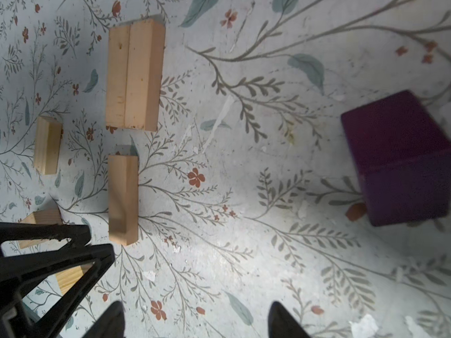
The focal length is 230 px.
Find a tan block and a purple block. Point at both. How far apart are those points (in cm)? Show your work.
Tan block: at (124, 165), depth ~ 19.3 cm
Purple block: at (404, 155), depth ~ 8.8 cm
Offset across the image ~ 14.3 cm
Depth offset = 19.3 - 8.8 = 10.5 cm
Distance = sqrt(offset across the image**2 + depth offset**2) = sqrt(14.3**2 + 10.5**2) = 17.7 cm
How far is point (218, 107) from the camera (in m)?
0.158
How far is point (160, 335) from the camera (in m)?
0.209
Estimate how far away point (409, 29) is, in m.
0.104
